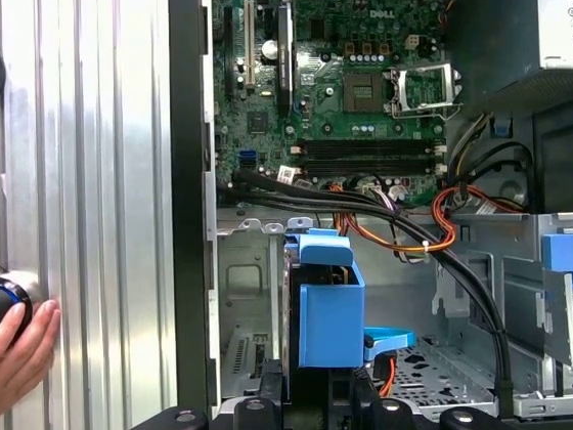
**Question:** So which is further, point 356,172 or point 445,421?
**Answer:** That's point 356,172.

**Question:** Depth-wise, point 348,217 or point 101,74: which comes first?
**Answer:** It looks like point 348,217 is nearer.

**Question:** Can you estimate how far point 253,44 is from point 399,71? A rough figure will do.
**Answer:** The distance is about 0.15 m.

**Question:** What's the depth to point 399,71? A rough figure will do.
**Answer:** Roughly 0.42 m.

